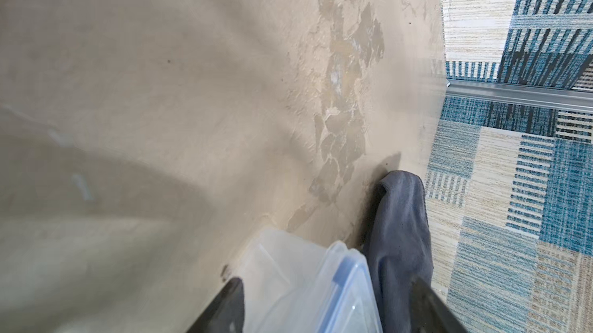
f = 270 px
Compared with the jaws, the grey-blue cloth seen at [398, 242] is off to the right.
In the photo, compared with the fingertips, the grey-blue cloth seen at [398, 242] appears higher.
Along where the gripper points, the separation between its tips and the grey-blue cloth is 13.6 centimetres.
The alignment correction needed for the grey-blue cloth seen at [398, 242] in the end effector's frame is 7.1 centimetres to the right and 12.6 centimetres down.
